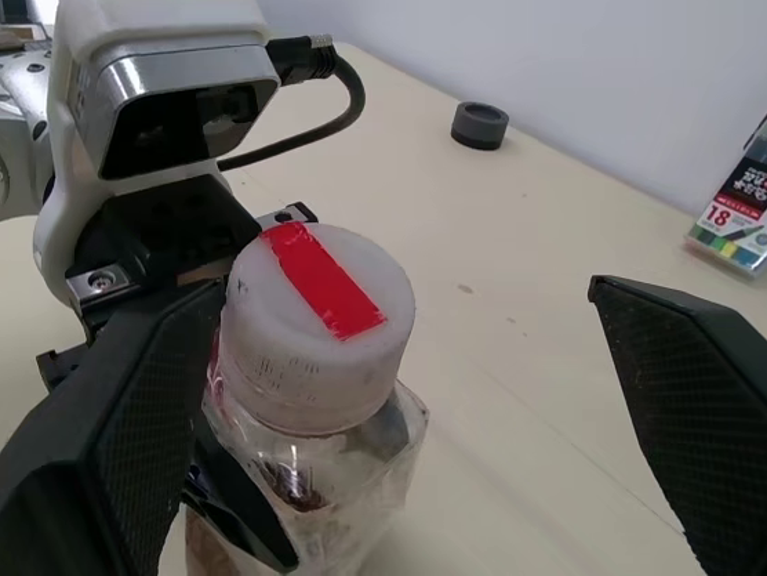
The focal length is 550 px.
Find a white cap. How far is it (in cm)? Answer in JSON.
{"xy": [311, 379], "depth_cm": 10.3}
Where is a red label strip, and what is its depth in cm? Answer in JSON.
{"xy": [344, 307], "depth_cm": 10.8}
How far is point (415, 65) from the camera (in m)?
0.86
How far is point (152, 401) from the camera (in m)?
0.07
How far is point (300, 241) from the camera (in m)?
0.12
